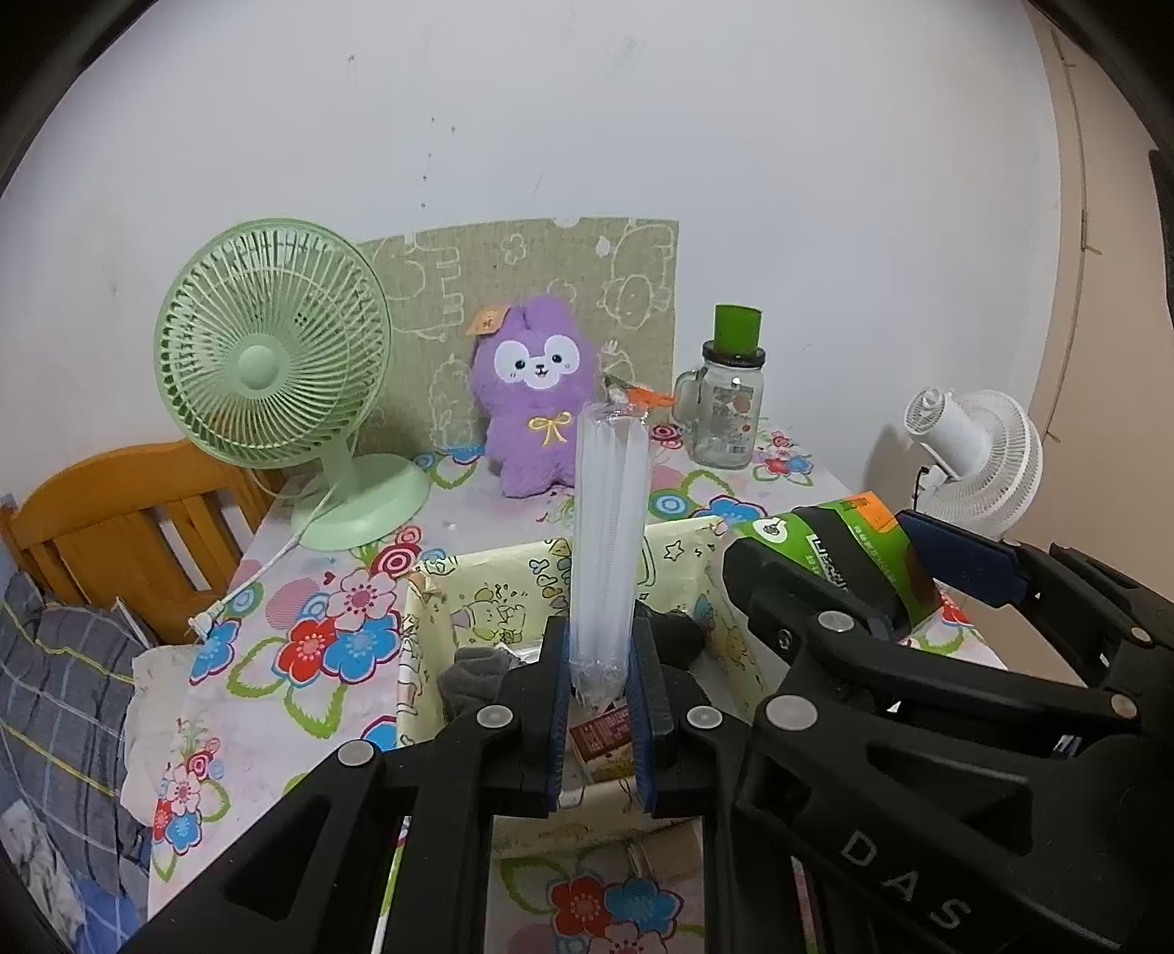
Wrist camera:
### Would a leftward swipe starting at the purple plush toy, as seen by the camera, head toward the green desk fan?
yes

### If I tell you to grab whichever is farther left in the image, which do you take, the purple plush toy or the green desk fan?
the green desk fan

### If the two objects were actually the same size, which would look smaller in the image, the green desk fan or the purple plush toy?
the purple plush toy

### If depth is the z coordinate along the optical axis, pointing away from the lens, is the depth of the purple plush toy higher than that of the green desk fan?
yes

